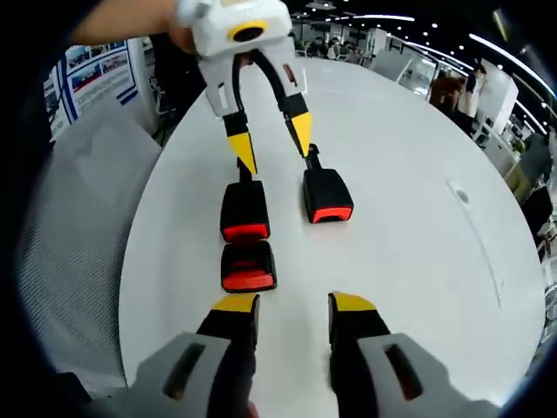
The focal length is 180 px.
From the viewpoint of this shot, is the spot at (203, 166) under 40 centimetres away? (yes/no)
Yes.
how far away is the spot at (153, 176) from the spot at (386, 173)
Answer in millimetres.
408 millimetres.
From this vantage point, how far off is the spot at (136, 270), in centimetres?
17.1 centimetres.
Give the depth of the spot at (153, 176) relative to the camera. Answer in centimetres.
26.5 centimetres.
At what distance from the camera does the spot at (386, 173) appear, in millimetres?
274 millimetres.
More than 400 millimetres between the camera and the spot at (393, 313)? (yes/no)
No.
